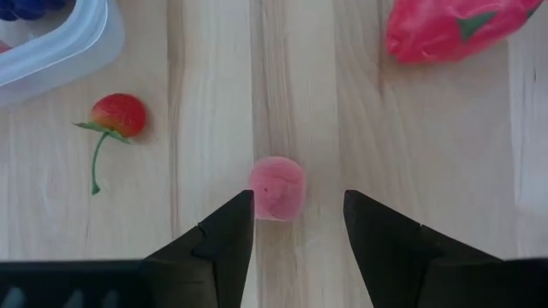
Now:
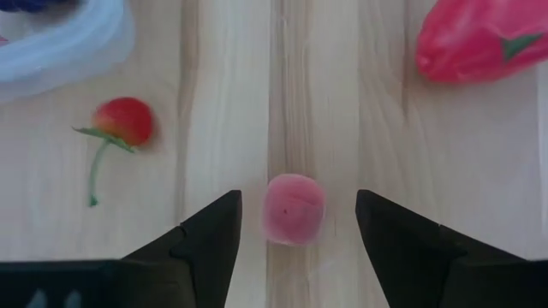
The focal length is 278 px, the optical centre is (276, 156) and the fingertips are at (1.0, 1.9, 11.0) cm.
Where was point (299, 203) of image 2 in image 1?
[281, 183]
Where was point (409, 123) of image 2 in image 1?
[385, 104]
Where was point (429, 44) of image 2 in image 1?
[396, 27]
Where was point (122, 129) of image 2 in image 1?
[117, 123]
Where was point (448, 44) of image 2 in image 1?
[412, 26]
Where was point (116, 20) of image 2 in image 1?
[104, 22]
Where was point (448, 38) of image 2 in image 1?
[412, 21]
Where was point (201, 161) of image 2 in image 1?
[192, 150]
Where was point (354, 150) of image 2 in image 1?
[334, 132]
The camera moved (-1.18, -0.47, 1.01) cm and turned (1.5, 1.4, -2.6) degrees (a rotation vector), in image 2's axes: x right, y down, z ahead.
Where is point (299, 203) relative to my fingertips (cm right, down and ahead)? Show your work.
Match in image 1: (281, 183)
Lens distortion: small
Without the rotation = (281, 183) rotated by (-1.5, -1.4, 2.6) degrees = (273, 190)
Parallax in x = 273 - 299 = -26 px
Pixels from centre = 273 - 276 = -3 px
Depth = (focal length · move right - pixels from centre · move ahead) / parallax = (278 · (-1.18) - (-3) · 1.01) / (-26) = (-328.04 - (-3.03)) / (-26) = -325.01 / (-26) = 12.5 cm
Right of the camera = (x - centre x) · depth / focal length = (299 - 276) · 12.5 / 278 = 1.0 cm
Down from the camera = (y - centre y) · depth / focal length = (203 - 156) · 12.5 / 278 = 2.1 cm
Offset = (right, down, depth) - fingertips = (1.0, 2.1, 12.5) - (1.0, 1.9, 11.0) = (0.0, 0.2, 1.5) cm
Between the fingers? maybe
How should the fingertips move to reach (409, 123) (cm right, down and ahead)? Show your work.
Match in image 1: (385, 104)
Lens distortion: small
Without the rotation = (385, 104) rotated by (-1.5, -1.4, 2.6) degrees = (379, 117)
Parallax in x = 379 - 409 = -30 px
Pixels from centre = 379 - 276 = 103 px
Depth = (focal length · move right - pixels from centre · move ahead) / parallax = (278 · (-1.18) - 103 · 1.01) / (-30) = (-328.04 - 104.03) / (-30) = -432.07 / (-30) = 14.4 cm
Right of the camera = (x - centre x) · depth / focal length = (409 - 276) · 14.4 / 278 = 6.9 cm
Down from the camera = (y - centre y) · depth / focal length = (123 - 156) · 14.4 / 278 = -1.7 cm
Offset = (right, down, depth) - fingertips = (6.9, -1.7, 14.4) - (1.0, 1.9, 11.0) = (5.9, -3.6, 3.4) cm
Between the fingers? no
